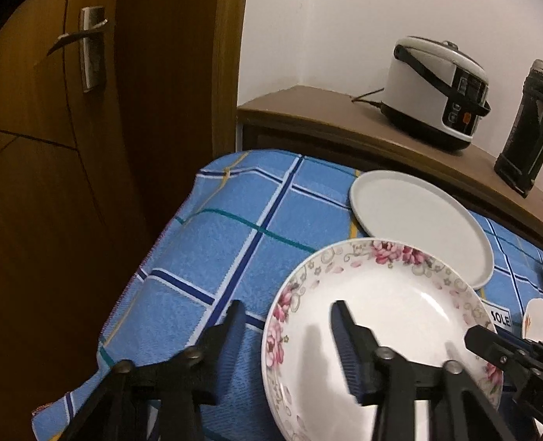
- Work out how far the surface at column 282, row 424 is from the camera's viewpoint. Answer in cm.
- 7.5 cm, roughly.
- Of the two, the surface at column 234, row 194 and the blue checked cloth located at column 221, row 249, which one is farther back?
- Farther: the surface at column 234, row 194
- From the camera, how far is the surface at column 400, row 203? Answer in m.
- About 0.259 m.
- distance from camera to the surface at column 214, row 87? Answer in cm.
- I'd say 27.8 cm.
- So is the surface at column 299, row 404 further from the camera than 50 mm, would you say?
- Yes
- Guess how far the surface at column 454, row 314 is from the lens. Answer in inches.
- 5.4 in from the camera.
